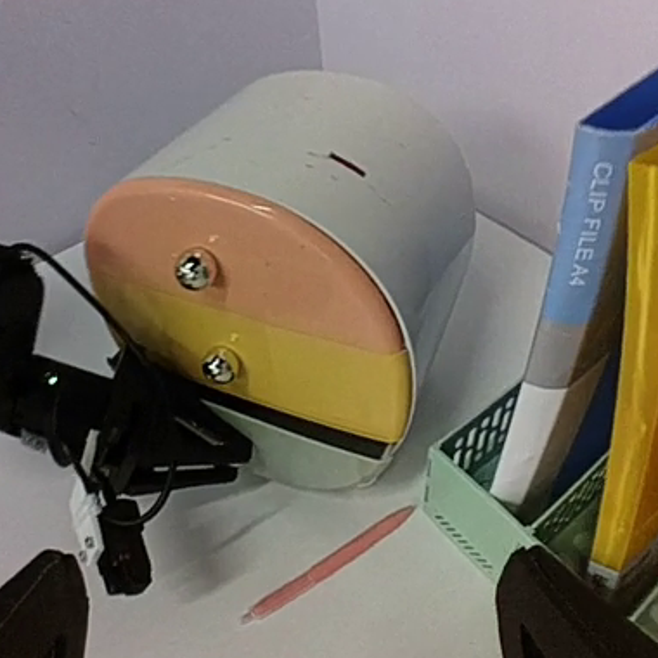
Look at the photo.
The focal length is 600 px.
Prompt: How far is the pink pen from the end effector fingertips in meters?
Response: 0.33 m.

